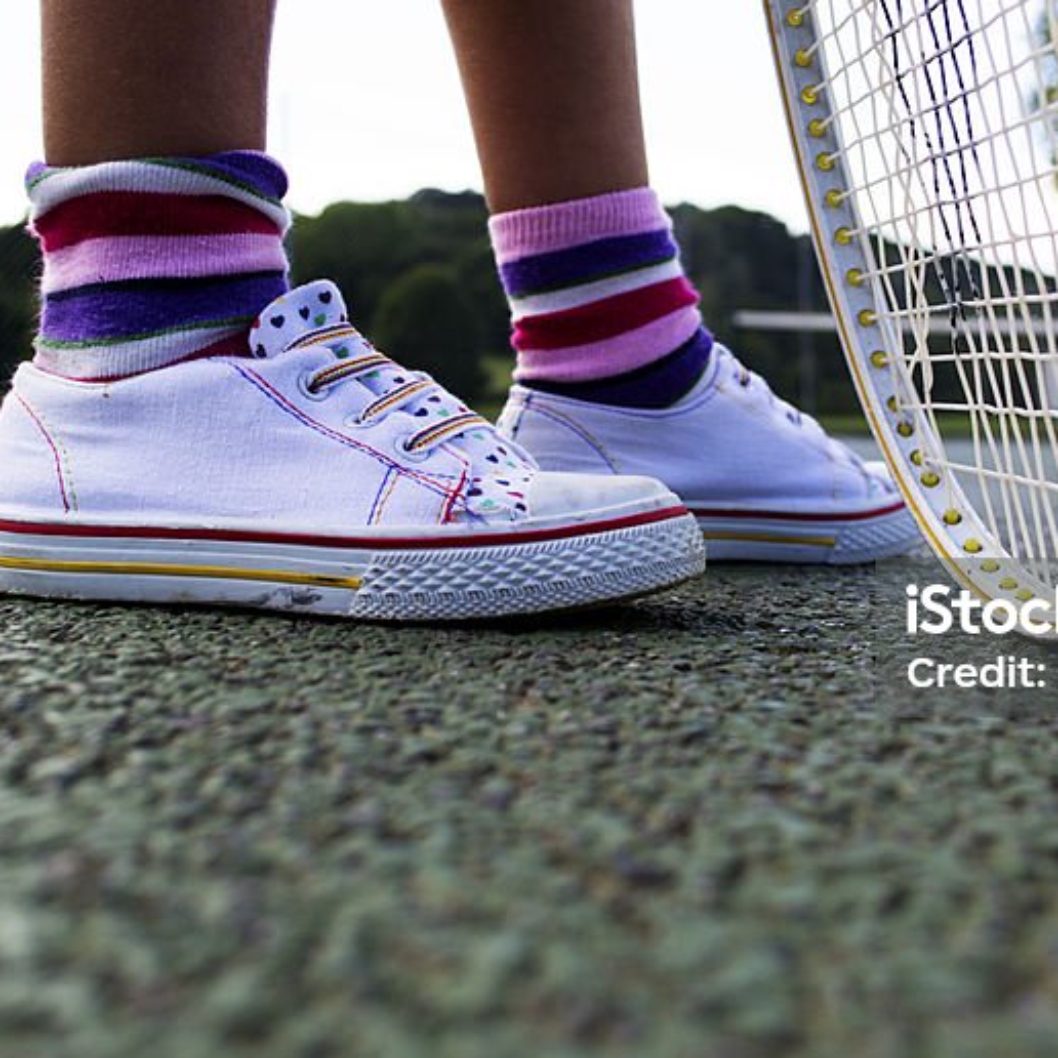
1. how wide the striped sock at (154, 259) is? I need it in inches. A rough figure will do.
About 3 inches
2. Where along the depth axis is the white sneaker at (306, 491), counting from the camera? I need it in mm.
About 656 millimetres
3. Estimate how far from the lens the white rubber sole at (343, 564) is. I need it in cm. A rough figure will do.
About 64 centimetres
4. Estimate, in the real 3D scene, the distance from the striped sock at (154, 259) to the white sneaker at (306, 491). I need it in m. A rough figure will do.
About 0.09 metres
